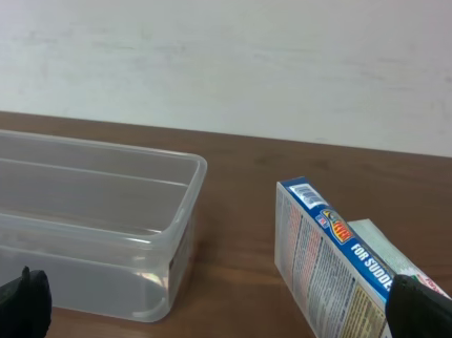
the container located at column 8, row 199 L/R of the fingertips ... Left.
forward gripper travel left to the container ... 266 millimetres.
